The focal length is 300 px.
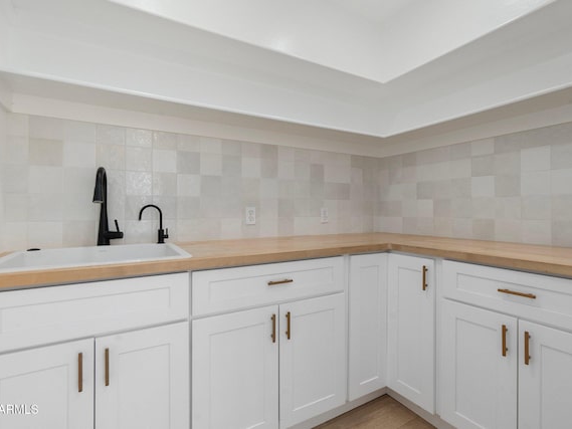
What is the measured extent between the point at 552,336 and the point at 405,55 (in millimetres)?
1669

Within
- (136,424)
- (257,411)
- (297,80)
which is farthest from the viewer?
(297,80)

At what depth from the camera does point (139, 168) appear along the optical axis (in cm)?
166

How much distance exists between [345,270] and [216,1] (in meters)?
1.51

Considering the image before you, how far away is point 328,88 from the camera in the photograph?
6.91 ft

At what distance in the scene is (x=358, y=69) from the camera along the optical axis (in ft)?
6.32

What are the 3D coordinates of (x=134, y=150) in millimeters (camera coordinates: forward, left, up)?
(1646, 838, 355)

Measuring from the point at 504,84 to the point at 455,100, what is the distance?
27 centimetres

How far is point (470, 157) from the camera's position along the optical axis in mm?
1935

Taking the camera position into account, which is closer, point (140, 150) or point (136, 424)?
point (136, 424)

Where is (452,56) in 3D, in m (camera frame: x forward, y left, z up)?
(1.65, -0.93, 0.88)

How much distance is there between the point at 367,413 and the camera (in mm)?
1673

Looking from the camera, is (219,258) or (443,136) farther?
(443,136)

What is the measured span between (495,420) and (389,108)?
204 centimetres

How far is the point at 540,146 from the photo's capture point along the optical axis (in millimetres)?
1629

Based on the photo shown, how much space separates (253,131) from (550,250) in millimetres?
1757

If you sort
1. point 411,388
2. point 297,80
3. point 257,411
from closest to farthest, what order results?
point 257,411 < point 411,388 < point 297,80

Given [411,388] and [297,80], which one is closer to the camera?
[411,388]

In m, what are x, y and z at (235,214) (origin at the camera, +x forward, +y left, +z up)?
(1.94, 0.33, 0.00)

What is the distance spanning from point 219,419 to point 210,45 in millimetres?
1780

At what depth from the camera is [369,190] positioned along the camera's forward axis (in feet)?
8.31

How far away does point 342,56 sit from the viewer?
1.88m

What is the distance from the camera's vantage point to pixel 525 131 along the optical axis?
5.53ft
